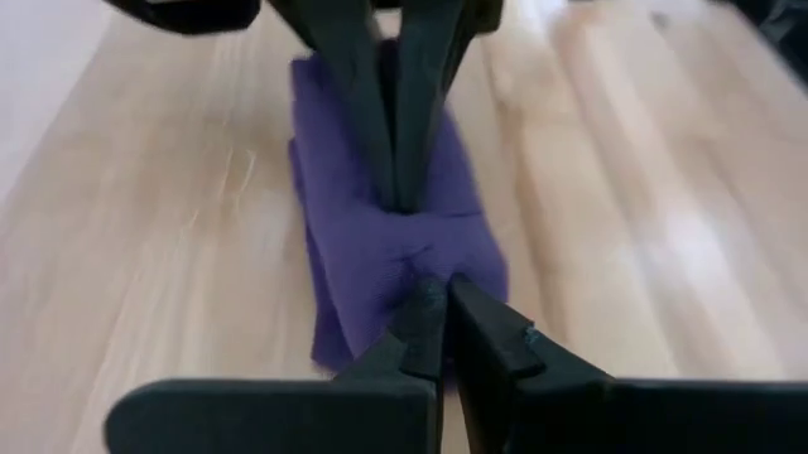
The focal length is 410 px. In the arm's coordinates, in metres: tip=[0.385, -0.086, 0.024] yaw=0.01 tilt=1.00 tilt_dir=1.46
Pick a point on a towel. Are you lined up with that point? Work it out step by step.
Towel: at (378, 227)
Where the gripper would land if it went straight down: (419, 346)
Offset right in the picture ≈ -0.020 m
Offset up in the picture ≈ 0.018 m
Picture right, in the arm's axes = (cos(yaw), sin(yaw)) = (cos(0.01), sin(0.01)) = (1.000, 0.010)
Picture up, in the arm's axes = (-sin(yaw), cos(yaw)) = (-0.010, 1.000)
Move = offset right * picture right + offset up * picture up = -0.020 * (1.000, 0.010) + 0.018 * (-0.010, 1.000) = (-0.020, 0.018) m
Goal = tip + move = (0.385, -0.086) + (-0.020, 0.018) = (0.365, -0.068) m
Length of the move = sqrt((-0.020)^2 + 0.018^2) = 0.027 m
Lined up (within 0.02 m)? 0.027 >= 0.02, so no
